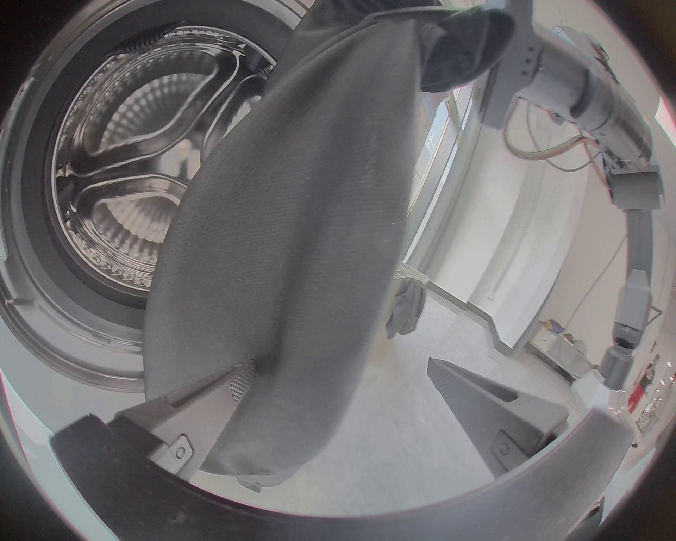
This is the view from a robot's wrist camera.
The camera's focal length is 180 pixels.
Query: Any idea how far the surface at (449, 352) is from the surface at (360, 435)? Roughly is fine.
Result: ~33 inches
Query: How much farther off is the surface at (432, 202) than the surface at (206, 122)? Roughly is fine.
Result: ~56 inches
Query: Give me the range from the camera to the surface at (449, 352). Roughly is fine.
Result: ~38 inches
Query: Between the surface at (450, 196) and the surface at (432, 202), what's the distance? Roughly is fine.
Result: ~9 inches
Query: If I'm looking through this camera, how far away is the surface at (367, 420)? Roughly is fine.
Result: ~17 inches
